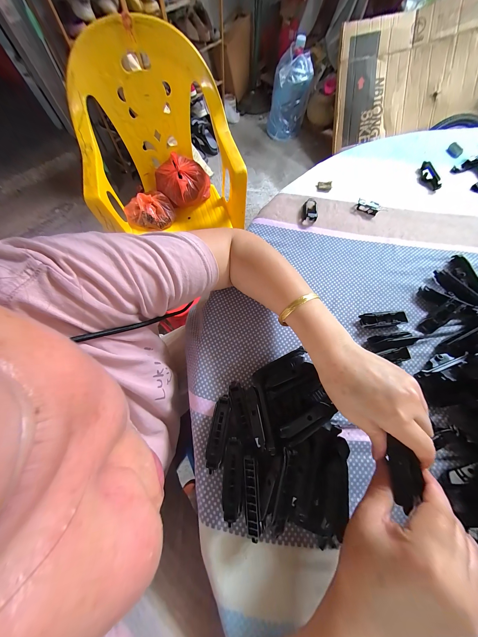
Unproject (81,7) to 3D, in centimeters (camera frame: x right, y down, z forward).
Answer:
(-82.3, -162.3, 106.9)

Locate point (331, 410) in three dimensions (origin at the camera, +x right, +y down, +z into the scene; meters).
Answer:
(0.106, 0.106, 0.236)

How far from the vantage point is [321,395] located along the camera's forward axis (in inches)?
10.00

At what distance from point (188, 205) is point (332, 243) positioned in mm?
824

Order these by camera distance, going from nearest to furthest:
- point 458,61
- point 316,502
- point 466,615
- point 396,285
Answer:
point 466,615 → point 316,502 → point 396,285 → point 458,61

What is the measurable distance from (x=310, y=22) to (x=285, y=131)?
0.677 m

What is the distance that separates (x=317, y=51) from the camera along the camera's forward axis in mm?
1679

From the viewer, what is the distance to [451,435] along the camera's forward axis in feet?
0.784

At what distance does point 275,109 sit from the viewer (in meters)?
1.634

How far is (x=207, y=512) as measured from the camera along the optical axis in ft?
0.760

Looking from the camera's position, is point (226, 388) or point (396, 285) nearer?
point (226, 388)

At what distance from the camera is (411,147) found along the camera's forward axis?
1.477ft

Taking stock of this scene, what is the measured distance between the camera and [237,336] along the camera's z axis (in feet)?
0.990

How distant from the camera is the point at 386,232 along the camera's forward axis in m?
0.371

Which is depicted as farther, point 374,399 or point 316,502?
point 316,502

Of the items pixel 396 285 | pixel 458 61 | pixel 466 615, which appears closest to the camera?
pixel 466 615

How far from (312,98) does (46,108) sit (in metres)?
2.124

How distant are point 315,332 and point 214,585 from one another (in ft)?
0.931

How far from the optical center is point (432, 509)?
0.157 metres

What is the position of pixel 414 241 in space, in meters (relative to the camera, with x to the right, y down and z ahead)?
(0.314, -0.137, 0.367)

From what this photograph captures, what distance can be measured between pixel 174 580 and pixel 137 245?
42.0 cm

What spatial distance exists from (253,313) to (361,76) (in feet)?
6.929

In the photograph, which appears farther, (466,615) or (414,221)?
(414,221)
